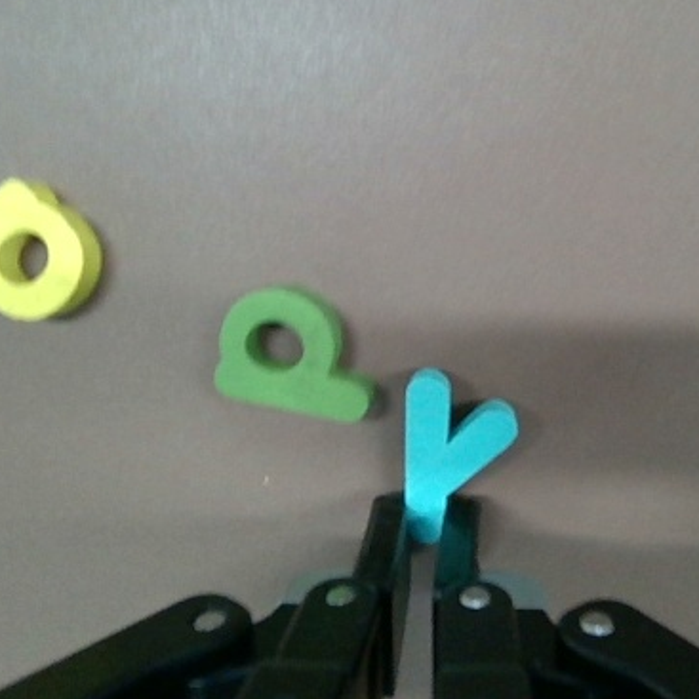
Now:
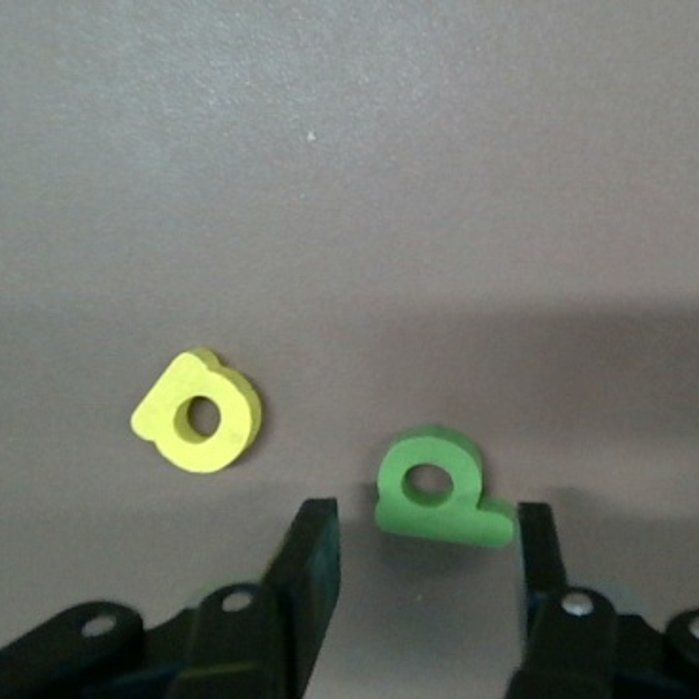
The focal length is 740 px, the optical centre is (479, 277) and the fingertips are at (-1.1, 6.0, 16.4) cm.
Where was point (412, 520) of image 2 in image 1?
[255, 385]
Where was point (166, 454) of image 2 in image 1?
out of view
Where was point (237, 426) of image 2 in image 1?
[66, 270]
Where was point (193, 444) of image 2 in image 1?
[16, 287]
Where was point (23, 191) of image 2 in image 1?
out of view
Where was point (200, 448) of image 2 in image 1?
[24, 292]
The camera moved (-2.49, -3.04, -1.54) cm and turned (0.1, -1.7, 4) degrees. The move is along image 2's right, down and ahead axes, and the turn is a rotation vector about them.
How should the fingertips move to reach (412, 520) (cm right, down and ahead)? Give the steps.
In image 1: (255, 385)
Lens distortion: small
With the camera's turn undone = (255, 385) rotated by (-0.1, 1.7, -4) degrees = (287, 400)
Disparity in x = 287 − 412 = -125 px
Pixels from centre = 287 − 479 = -192 px
Depth = (focal length × move right − pixels from centre × move ahead) ÷ disparity = (740 × (-2.49) − (-192) × (-1.54)) ÷ (-125) = (-1842.6 − 295.68) ÷ (-125) = -2138.28 ÷ (-125) = 17.1 cm
Right of the camera = (x − centre x) × depth ÷ focal length = (412 − 479) × 17.1 ÷ 740 = -1.5 cm
Down from the camera = (y − centre y) × depth ÷ focal length = (520 − 277) × 17.1 ÷ 740 = 5.6 cm
From the fingertips = (right, down, depth) − fingertips = (-1.5, 5.6, 17.1) − (-1.1, 6.0, 16.4) = (-0.4, -0.4, 0.7) cm
Would the fingertips close on that exact spot? maybe
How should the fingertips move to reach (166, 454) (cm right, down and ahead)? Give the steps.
In image 1: out of view, so can't triangulate
Depth by eye ≈ 17.0 cm
Right of the camera = (x − centre x) × depth ÷ focal length = (166 − 479) × 17.0 ÷ 740 = -7.2 cm
Down from the camera = (y − centre y) × depth ÷ focal length = (454 − 277) × 17.0 ÷ 740 = 4.1 cm
From the fingertips = (right, down, depth) − fingertips = (-7.2, 4.1, 17.0) − (-1.1, 6.0, 16.4) = (-6.1, -1.9, 0.6) cm
Would the fingertips close on that exact spot? no
